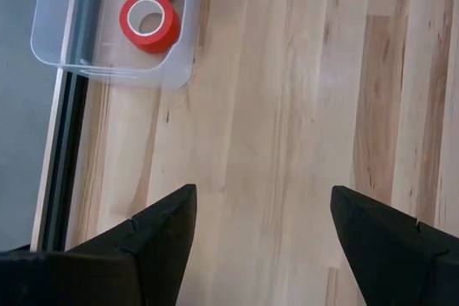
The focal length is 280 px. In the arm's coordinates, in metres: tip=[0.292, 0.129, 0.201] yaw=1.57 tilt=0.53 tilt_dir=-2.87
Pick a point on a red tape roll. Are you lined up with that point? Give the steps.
Red tape roll: pixel (154, 42)
Where the gripper would land: (280, 202)
Error right in the image: about -0.133 m
Error up in the image: about 0.174 m
Image right, in the arm's axes = (cos(yaw), sin(yaw)) = (cos(1.57), sin(1.57)) = (0.001, 1.000)
Image up, in the arm's axes = (-sin(yaw), cos(yaw)) = (-1.000, 0.001)
Move = error right * image right + error up * image up = -0.133 * (0.001, 1.000) + 0.174 * (-1.000, 0.001) = (-0.174, -0.133) m
Goal = tip + move = (0.292, 0.129) + (-0.174, -0.133) = (0.118, -0.004) m
Length of the move = sqrt((-0.174)^2 + (-0.133)^2) = 0.219 m
Lined up (within 0.02 m)? 0.219 >= 0.02, so no
